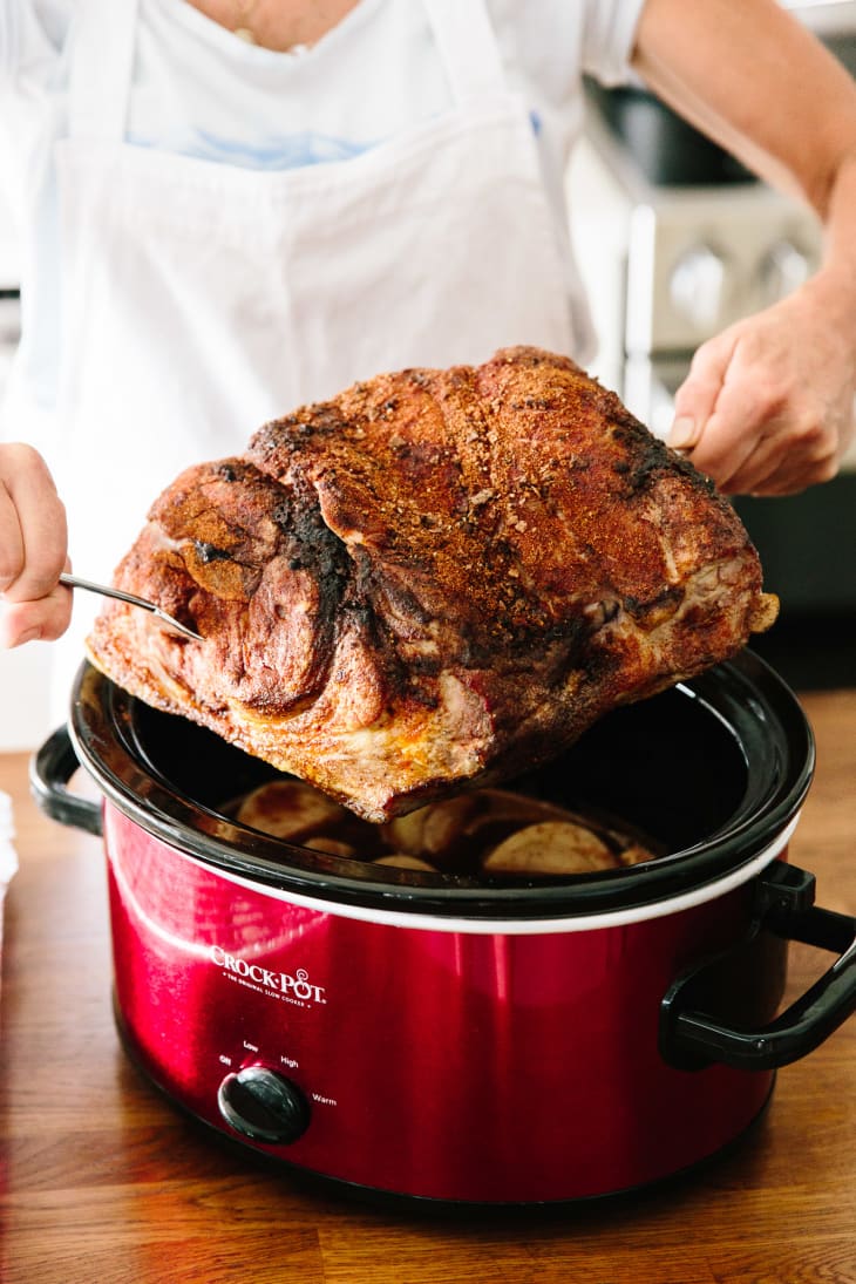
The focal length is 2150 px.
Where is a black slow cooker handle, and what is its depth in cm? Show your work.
Location: (55, 782)
Edge pixels: (45, 741), (86, 833)
Span in pixels = √((86 - 45)² + (833 - 741)²) = 101 px
Real span ≈ 5.0 cm
Depth = focal length × real span / span in pixels = 2150 × 5.0 / 101 = 106.4 cm
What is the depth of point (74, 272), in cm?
124.5
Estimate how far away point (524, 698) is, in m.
0.946
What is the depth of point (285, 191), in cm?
124.0
